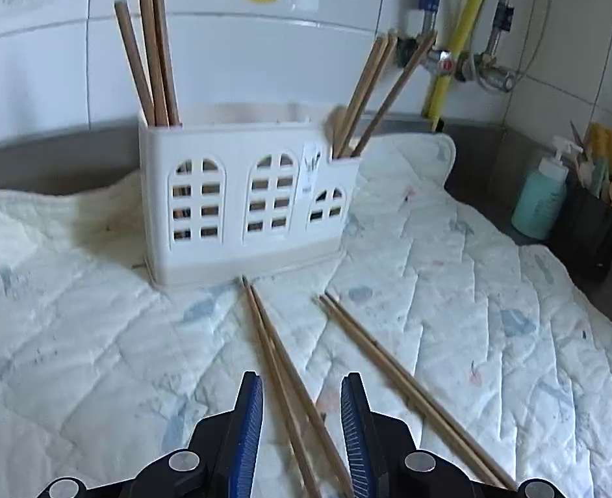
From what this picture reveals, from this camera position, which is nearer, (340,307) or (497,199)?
(340,307)

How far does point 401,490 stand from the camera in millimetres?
69

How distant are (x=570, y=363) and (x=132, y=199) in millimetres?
456

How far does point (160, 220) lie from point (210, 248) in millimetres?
50

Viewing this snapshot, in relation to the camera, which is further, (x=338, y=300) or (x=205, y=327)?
(x=338, y=300)

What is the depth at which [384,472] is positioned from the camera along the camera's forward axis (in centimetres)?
7.3

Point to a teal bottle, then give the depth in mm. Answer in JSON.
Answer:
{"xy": [542, 194], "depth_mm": 517}

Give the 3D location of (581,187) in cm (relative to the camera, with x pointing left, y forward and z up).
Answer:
(-39.6, 47.6, 9.7)

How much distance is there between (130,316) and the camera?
0.294m

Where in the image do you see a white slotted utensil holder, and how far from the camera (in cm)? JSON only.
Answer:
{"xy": [252, 197], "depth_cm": 31.7}

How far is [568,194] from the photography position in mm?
503

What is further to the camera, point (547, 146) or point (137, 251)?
point (547, 146)

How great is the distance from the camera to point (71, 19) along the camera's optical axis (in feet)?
0.930

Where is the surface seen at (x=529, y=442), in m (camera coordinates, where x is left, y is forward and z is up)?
(-0.167, 0.238, -0.139)

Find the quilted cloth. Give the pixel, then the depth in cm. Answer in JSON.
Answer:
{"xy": [37, 332], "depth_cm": 26.0}

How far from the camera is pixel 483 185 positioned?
2.207ft

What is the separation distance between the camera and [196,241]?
31.7 cm

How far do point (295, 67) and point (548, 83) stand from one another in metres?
0.447

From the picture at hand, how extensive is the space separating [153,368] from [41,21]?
0.330 m

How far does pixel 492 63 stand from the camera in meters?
0.499
